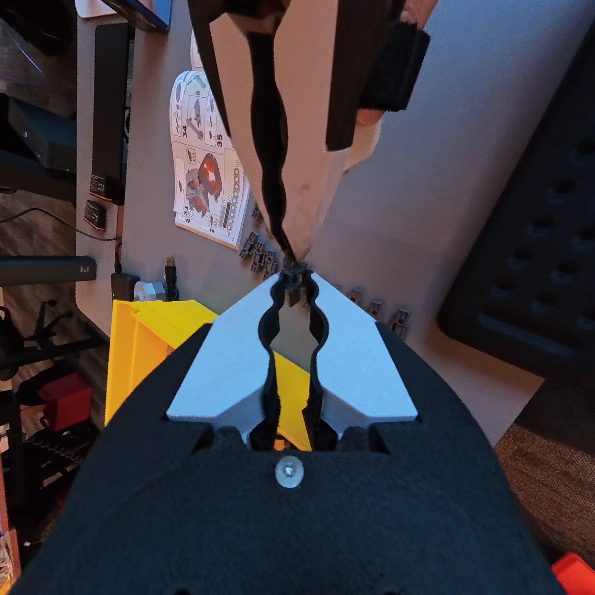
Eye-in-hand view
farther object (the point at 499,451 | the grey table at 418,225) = point at 499,451
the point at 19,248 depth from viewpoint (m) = 2.9
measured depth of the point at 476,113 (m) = 0.2
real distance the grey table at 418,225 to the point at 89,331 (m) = 2.8
